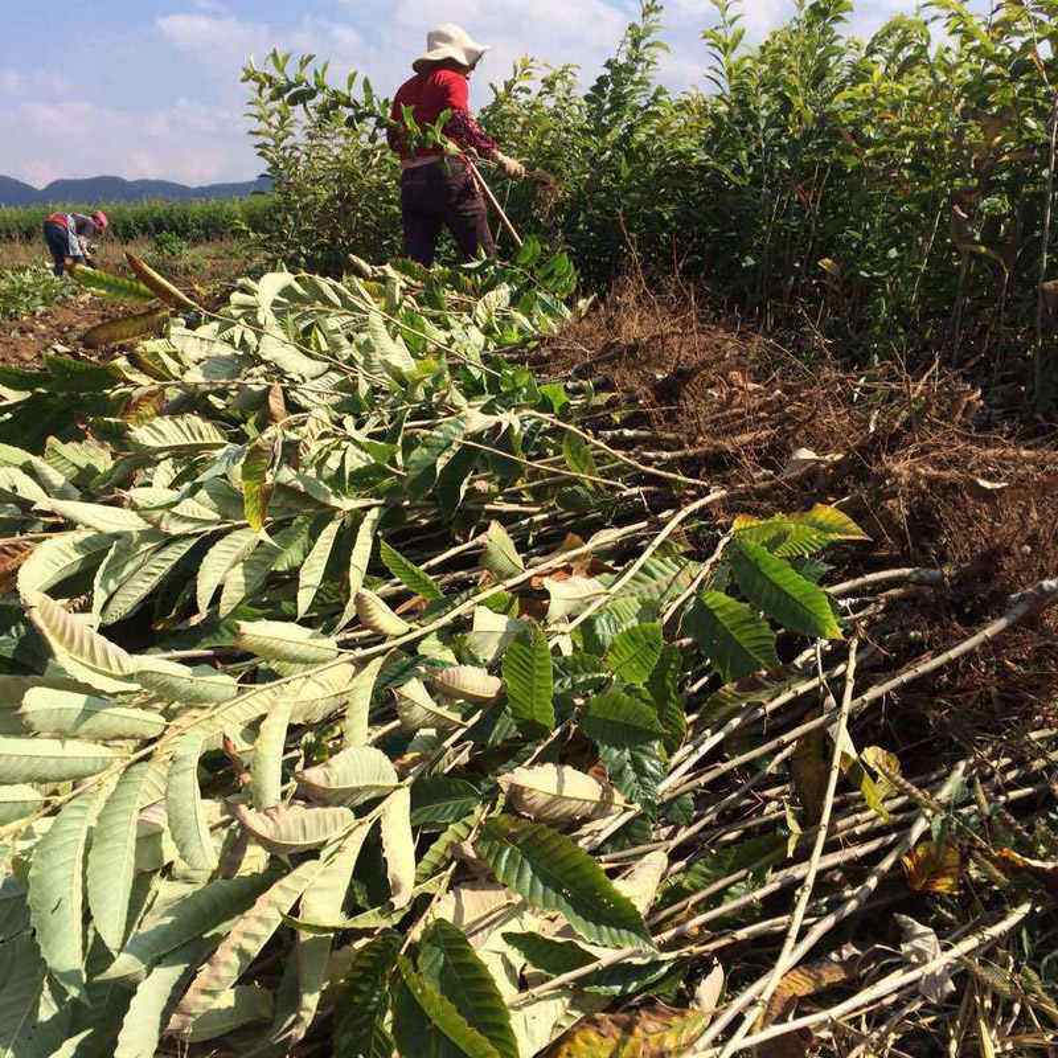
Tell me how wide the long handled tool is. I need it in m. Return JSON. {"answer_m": 0.04}
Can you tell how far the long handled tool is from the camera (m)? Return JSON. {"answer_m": 4.96}
